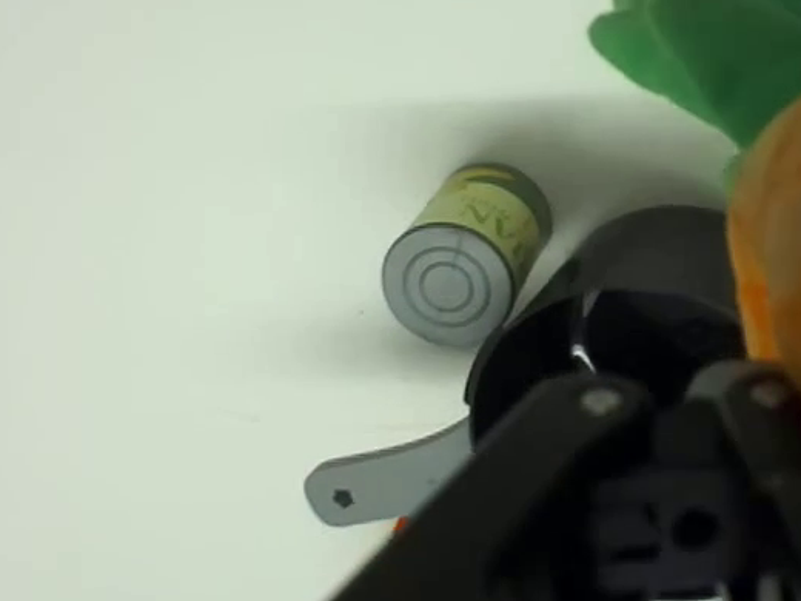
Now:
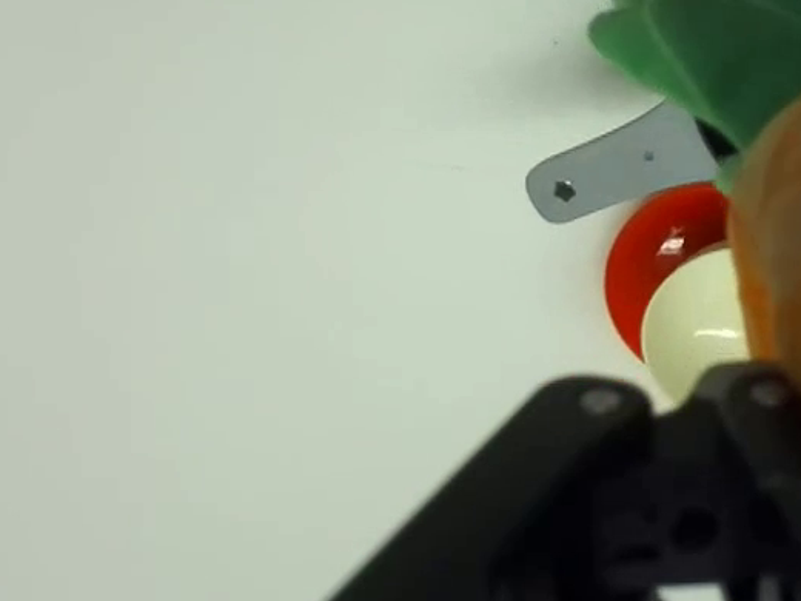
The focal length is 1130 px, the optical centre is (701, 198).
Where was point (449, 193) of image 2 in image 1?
[238, 438]
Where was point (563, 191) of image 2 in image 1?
[341, 498]
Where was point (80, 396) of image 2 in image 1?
out of view
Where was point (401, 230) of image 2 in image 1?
[185, 467]
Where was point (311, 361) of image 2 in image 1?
[80, 579]
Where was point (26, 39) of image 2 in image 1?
out of view
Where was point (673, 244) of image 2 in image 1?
hidden
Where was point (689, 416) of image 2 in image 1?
on the gripper
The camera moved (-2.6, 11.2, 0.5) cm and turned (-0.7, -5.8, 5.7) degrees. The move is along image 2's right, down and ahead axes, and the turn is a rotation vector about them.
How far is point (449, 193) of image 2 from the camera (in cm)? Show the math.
In image 1: (238, 438)
Lens distortion: small
With the camera's turn undone = (238, 438) rotated by (0.7, 5.8, -5.7) degrees = (392, 453)
Parallax in y = 453 - 193 = 260 px
Pixels from centre = 453 - 198 = 255 px
Depth = (focal length * move down - pixels from centre * move ahead) / parallax = (1130 * 11.2 - 255 * 0.5) / 260 = (12656 - 127.5) / 260 = 12528.5 / 260 = 48.2 cm
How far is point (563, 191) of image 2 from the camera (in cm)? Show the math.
In image 1: (341, 498)
Lens distortion: small
With the camera's turn undone = (341, 498) rotated by (0.7, 5.8, -5.7) degrees = (494, 504)
Parallax in y = 504 - 191 = 313 px
Pixels from centre = 504 - 198 = 306 px
Depth = (focal length * move down - pixels from centre * move ahead) / parallax = (1130 * 11.2 - 306 * 0.5) / 313 = (12656 - 153) / 313 = 12503 / 313 = 39.9 cm
